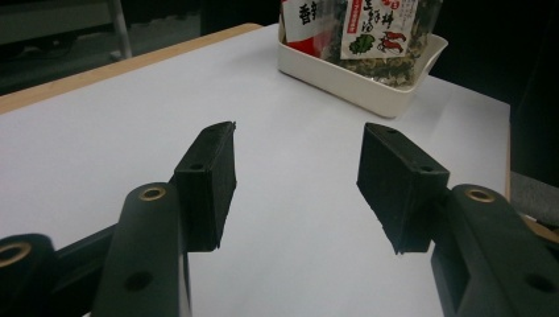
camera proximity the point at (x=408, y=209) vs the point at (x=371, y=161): The point at (x=408, y=209).
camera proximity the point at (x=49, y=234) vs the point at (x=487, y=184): The point at (x=49, y=234).
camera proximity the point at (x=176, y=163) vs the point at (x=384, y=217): The point at (x=384, y=217).
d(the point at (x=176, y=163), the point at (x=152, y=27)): 2408 millimetres.
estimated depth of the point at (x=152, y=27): 2263 millimetres.
